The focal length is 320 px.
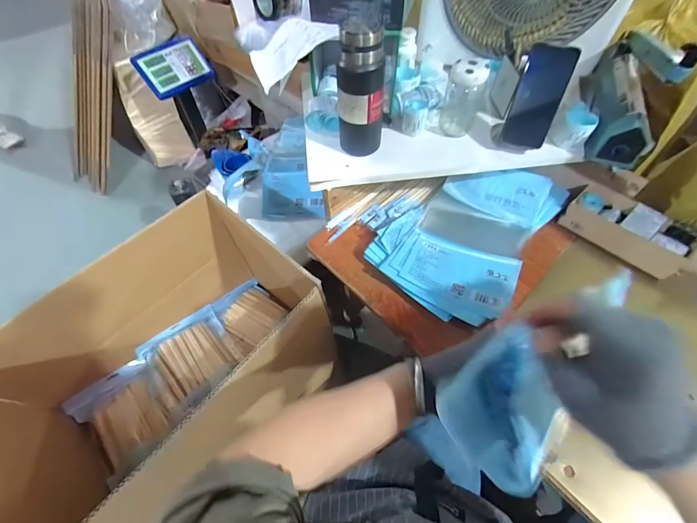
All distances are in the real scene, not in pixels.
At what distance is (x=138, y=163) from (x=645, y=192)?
6.188 ft

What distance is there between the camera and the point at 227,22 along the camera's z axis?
1150 millimetres

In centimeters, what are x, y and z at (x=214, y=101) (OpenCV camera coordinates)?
(-68.4, -81.8, 164.5)

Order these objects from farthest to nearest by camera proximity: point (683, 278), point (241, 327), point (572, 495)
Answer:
1. point (241, 327)
2. point (683, 278)
3. point (572, 495)

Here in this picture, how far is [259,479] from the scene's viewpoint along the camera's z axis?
0.260 m

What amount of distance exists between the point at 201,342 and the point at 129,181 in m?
1.198

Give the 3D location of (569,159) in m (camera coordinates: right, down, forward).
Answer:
(0.438, -0.203, 0.640)

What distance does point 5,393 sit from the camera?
54.7cm

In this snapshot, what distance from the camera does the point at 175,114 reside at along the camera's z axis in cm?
143.4

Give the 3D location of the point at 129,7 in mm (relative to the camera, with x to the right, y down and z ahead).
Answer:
(-752, -874, 1109)

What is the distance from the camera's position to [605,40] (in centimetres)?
64.1

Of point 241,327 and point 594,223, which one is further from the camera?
point 241,327

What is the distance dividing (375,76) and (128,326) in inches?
28.11

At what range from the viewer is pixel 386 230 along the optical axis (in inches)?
25.31

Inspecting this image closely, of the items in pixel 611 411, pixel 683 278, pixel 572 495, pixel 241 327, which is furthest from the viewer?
pixel 241 327

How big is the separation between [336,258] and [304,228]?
0.290 m

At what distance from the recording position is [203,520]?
0.218m

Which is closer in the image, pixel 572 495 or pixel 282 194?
pixel 572 495

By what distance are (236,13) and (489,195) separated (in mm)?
1017

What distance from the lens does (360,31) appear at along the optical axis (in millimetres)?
478

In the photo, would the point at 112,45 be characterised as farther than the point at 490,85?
Yes

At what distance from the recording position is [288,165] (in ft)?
3.132

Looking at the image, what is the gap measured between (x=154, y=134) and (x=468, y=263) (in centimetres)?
145.0
